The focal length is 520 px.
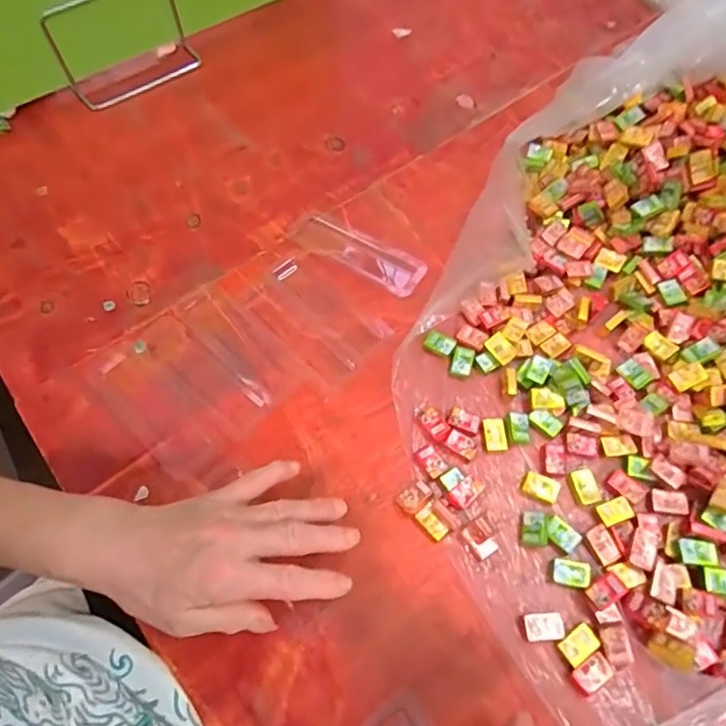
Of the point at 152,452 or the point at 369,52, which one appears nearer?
the point at 152,452

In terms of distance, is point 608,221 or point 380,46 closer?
point 608,221

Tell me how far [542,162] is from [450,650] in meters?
0.47

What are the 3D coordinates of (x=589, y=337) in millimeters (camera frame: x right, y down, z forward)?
(204, -23, 473)

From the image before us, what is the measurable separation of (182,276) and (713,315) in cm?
47.9

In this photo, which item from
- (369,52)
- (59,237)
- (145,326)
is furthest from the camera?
(369,52)

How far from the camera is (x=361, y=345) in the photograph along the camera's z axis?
1.550ft

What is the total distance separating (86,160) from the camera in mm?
561

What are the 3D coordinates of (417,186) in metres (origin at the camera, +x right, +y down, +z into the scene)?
(0.060, -0.193, 0.573)

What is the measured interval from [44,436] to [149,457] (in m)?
0.09

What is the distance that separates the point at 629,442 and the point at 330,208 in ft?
1.17

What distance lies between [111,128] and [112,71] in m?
0.10

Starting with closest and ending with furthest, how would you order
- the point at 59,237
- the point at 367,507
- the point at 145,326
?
the point at 367,507 < the point at 145,326 < the point at 59,237

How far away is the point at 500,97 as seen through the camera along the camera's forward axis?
2.060 feet

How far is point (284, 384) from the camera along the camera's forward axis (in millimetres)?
451

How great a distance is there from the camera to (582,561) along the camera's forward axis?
38.3 cm

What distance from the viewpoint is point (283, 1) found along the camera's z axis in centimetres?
71.2

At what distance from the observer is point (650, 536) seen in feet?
1.25

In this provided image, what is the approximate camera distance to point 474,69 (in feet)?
2.12

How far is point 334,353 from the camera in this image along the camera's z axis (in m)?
0.47

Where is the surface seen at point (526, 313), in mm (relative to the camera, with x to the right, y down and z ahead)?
(149, -45, 479)

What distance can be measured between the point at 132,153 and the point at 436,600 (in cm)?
54.4

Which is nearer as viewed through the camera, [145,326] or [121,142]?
[145,326]
